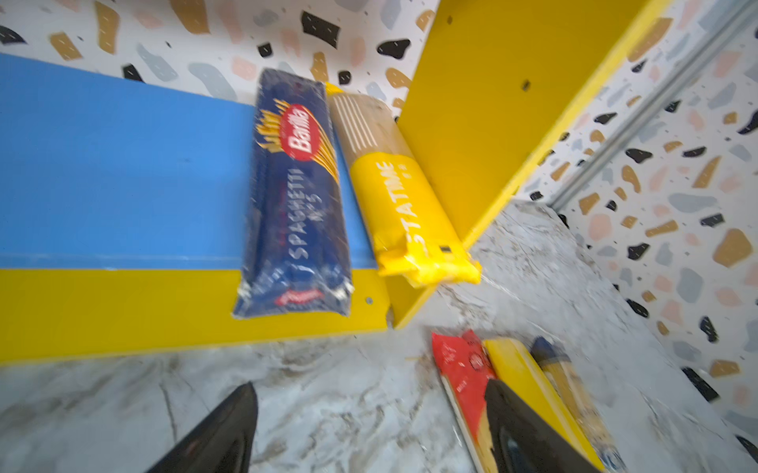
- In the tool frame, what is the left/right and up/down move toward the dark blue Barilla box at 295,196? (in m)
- Left: 0.048 m, then up: 0.040 m.
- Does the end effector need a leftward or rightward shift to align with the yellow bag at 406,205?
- Right.
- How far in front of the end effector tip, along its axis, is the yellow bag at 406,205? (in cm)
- 13.8 cm.
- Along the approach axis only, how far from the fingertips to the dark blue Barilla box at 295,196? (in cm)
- 10.3 cm.
